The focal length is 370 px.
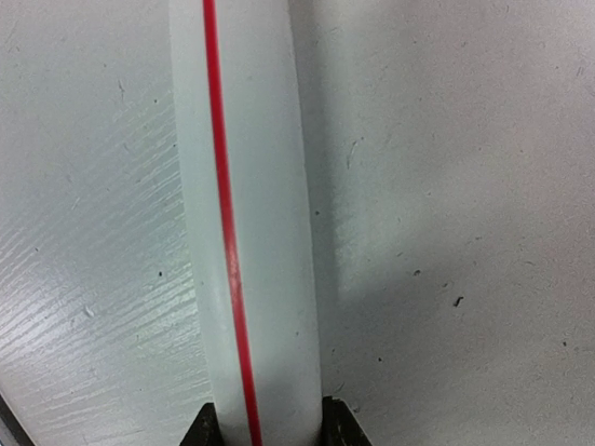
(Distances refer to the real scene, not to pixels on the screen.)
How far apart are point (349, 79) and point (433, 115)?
0.88 inches

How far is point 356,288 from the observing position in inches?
3.68

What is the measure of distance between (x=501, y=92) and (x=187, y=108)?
7.6 cm

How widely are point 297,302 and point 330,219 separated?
0.079 feet

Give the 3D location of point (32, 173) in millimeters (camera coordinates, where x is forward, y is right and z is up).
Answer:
(105, -91, 18)

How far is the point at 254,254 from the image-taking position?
75 mm

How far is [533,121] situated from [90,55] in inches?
5.06

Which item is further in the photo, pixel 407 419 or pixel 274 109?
pixel 407 419

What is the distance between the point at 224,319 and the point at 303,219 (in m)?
0.027

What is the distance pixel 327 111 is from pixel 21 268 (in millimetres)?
121

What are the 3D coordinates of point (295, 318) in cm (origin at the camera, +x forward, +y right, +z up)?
(7.8, 0.0, -2.0)

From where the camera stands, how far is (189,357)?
10.4 cm

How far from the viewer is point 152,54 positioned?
0.093 m

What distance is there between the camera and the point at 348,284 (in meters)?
0.094

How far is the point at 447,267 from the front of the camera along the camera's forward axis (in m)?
0.089

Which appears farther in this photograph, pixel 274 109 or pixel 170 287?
pixel 170 287

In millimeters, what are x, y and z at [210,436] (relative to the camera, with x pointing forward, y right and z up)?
(71, -19, -47)

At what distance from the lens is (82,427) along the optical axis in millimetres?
119

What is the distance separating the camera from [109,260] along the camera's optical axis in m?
0.104

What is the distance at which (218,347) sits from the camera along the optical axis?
3.08 inches
